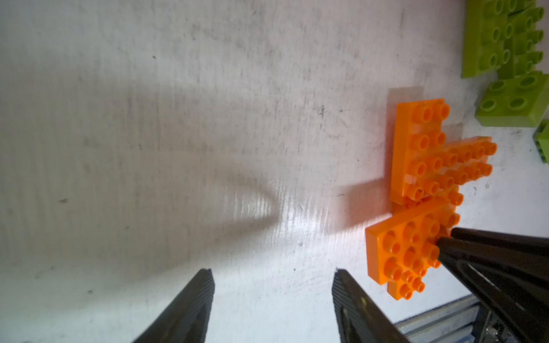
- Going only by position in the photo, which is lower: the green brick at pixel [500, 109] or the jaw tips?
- The jaw tips
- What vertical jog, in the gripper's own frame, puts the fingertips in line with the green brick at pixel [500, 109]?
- 2.4 inches up
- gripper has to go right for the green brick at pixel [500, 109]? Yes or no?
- Yes
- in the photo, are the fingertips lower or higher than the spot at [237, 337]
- Higher
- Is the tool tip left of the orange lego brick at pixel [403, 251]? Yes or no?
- Yes
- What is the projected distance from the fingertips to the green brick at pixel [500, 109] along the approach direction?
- 3.8 inches
